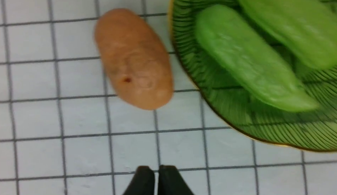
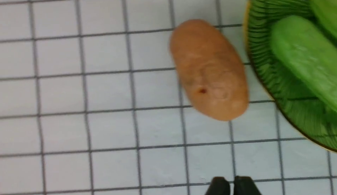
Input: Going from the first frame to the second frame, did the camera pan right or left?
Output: left
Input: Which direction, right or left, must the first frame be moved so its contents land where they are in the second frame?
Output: right
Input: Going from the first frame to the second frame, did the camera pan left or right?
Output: left
